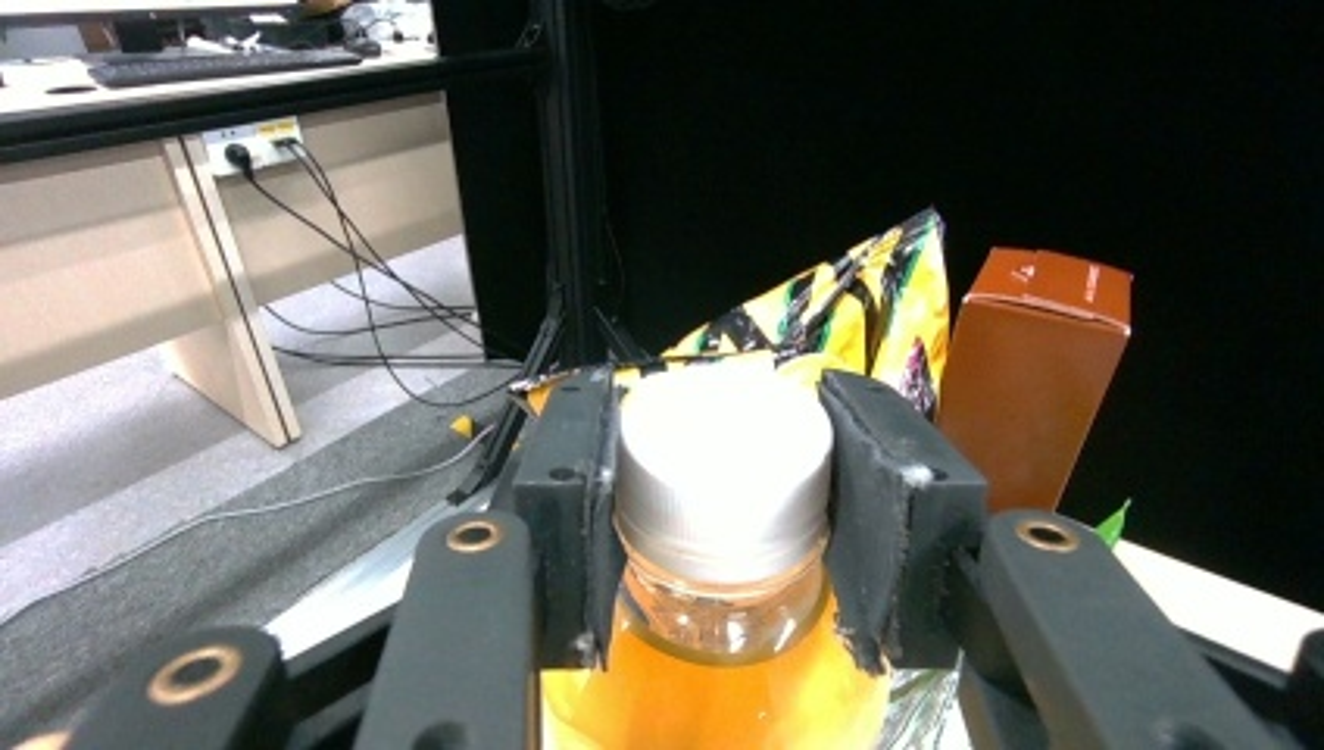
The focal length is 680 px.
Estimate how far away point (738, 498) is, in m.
0.075
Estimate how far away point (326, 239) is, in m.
1.370
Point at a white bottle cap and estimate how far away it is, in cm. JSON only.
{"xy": [722, 473], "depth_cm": 7.7}
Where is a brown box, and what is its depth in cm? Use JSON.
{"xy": [1041, 335], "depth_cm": 22.1}
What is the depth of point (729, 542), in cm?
7.7
